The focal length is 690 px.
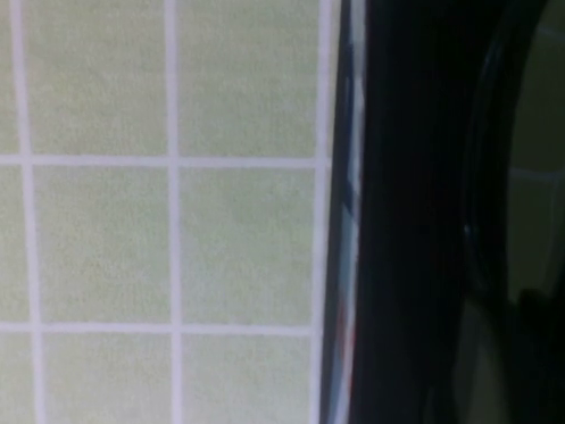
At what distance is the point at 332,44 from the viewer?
18.3 cm

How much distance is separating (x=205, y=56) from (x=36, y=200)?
0.200ft

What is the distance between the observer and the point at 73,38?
18.1 centimetres

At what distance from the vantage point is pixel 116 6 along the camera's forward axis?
18.0 cm

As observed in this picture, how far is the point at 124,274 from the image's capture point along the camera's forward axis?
193 mm

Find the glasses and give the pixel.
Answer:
(550, 140)

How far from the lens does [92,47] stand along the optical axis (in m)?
0.18

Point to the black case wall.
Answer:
(392, 161)

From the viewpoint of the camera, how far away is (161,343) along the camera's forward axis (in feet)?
0.65

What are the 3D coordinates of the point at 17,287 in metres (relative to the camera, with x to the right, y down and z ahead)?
(-0.075, 0.021, 0.193)

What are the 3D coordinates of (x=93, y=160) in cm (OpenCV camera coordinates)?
(-5.1, -1.4, 18.7)

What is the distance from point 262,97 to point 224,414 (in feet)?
0.30

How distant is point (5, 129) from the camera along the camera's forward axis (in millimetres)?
185

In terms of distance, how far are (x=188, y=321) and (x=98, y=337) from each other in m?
0.03

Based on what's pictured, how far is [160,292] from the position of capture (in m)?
0.19

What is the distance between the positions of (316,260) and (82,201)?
6.7cm
